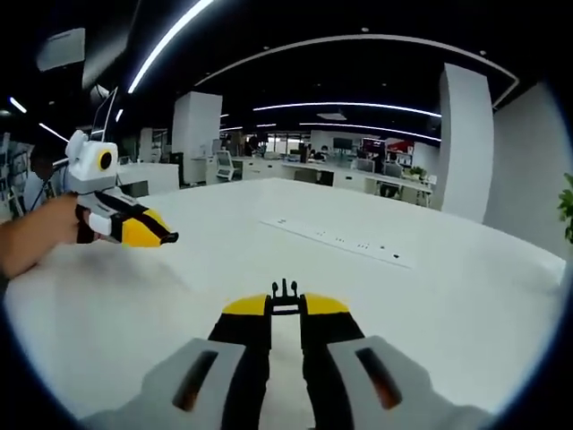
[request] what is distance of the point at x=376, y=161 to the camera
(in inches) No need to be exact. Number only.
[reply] 130
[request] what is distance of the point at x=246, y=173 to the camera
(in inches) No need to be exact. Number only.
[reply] 117
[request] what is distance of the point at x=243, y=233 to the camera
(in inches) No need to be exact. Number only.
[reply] 13
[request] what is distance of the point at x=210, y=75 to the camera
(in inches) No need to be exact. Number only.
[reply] 119
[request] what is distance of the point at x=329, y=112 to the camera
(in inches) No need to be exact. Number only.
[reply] 171
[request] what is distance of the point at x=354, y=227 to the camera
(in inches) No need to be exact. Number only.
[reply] 15
